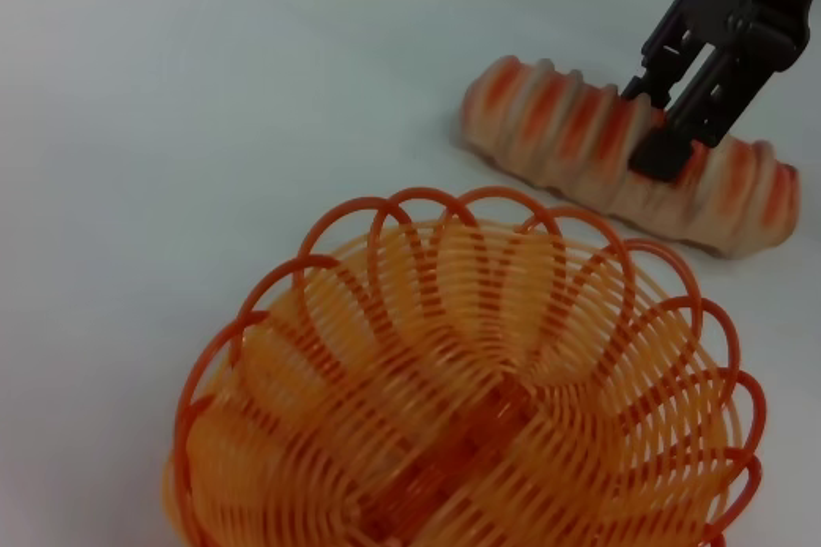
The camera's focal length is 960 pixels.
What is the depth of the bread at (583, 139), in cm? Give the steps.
Physical span ≈ 13.7 cm
Endpoints: (467, 96), (795, 220)
Span in the image = √((795 − 467)² + (220 − 96)²) = 351 px
Depth = focal length × physical span / span in the image = 960 × 13.7 / 351 = 37.5 cm
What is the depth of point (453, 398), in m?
0.289
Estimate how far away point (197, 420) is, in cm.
23.3
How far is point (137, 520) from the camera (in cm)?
24.9
